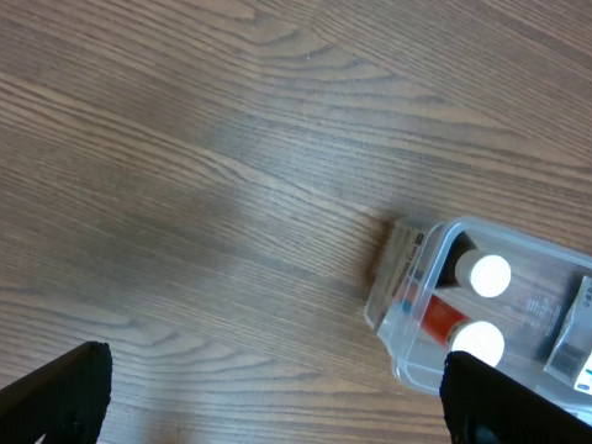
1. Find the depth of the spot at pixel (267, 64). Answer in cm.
33.7 cm.
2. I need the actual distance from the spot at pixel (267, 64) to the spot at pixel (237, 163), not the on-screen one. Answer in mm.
87 mm.
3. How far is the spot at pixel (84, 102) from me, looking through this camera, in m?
0.312 m.
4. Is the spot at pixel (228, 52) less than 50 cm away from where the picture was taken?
Yes.
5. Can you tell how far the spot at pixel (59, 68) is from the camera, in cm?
30.5 cm.
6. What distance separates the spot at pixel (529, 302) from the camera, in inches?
16.7 in.
